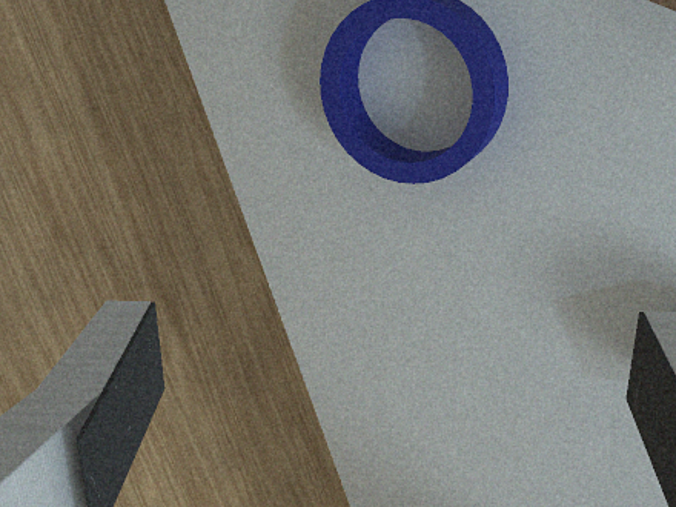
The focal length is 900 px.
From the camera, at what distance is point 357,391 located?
59.4cm

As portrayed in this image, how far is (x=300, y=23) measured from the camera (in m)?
0.52

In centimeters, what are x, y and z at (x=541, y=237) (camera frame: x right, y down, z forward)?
(11.3, -0.9, 49.7)

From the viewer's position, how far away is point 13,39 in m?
0.77

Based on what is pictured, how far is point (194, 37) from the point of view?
1.815 feet

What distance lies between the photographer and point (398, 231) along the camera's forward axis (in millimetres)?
536

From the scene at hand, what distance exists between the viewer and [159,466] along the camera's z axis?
2.708ft

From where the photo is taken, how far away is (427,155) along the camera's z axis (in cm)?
49.8

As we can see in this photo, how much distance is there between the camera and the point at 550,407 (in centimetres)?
53.2

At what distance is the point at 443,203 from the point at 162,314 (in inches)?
16.59

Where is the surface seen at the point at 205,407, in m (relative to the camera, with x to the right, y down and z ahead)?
(-0.130, 0.152, 0.890)

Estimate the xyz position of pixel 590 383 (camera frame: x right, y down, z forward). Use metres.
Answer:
(0.146, 0.075, 0.514)

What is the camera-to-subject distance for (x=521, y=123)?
1.572 ft
